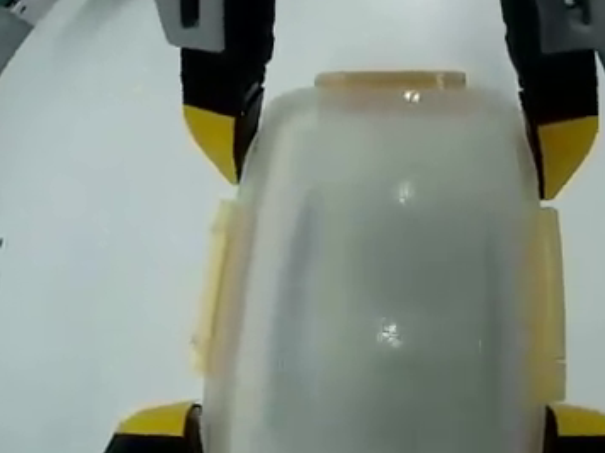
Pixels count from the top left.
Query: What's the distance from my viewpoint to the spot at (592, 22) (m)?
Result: 0.057
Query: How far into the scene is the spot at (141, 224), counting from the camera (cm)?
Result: 24.0
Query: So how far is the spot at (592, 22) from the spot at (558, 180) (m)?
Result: 0.059
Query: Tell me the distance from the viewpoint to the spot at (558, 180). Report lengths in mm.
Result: 100
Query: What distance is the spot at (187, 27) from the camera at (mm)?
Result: 93
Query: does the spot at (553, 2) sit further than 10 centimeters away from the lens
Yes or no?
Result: No.
